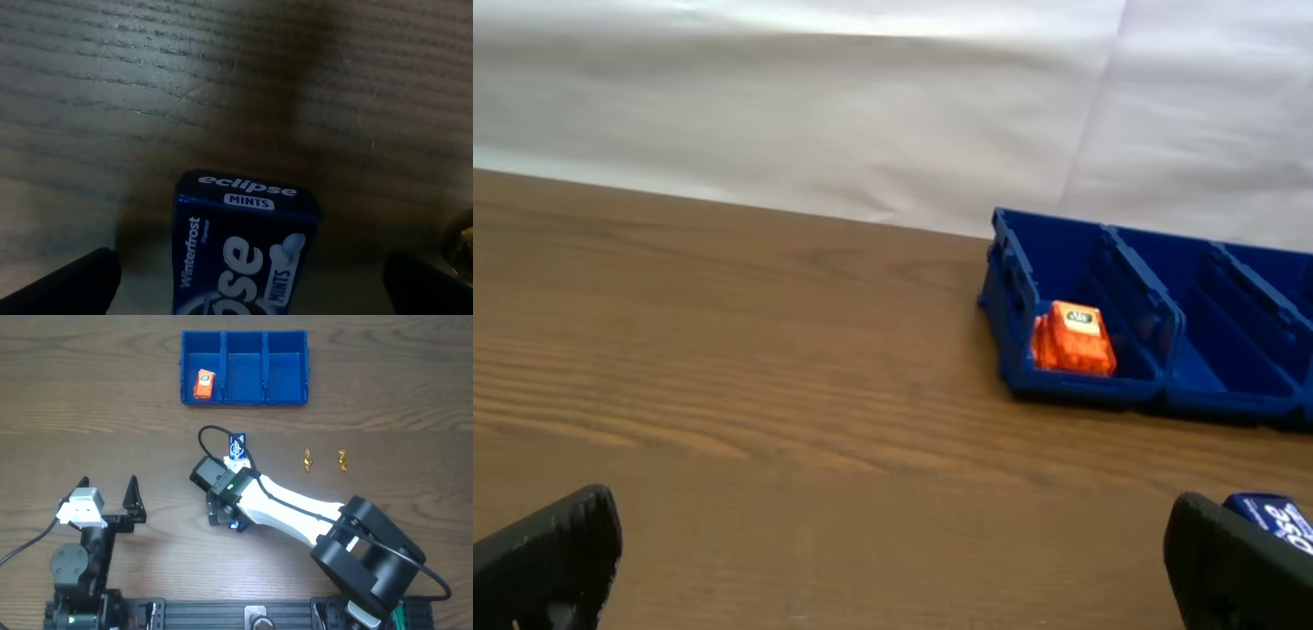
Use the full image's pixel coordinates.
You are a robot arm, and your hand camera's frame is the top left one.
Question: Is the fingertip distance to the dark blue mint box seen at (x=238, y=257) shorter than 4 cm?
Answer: yep

